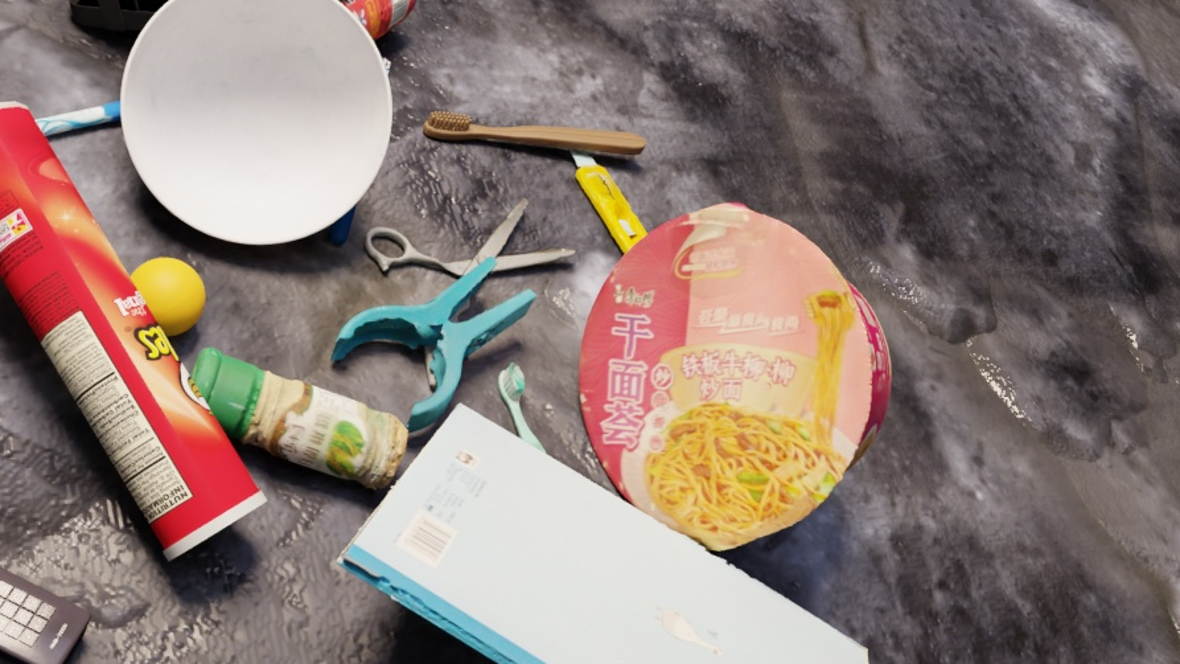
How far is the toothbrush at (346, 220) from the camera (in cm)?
76.1
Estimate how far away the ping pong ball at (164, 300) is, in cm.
61.9
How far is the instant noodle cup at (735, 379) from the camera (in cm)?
67.6
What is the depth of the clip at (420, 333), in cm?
66.9
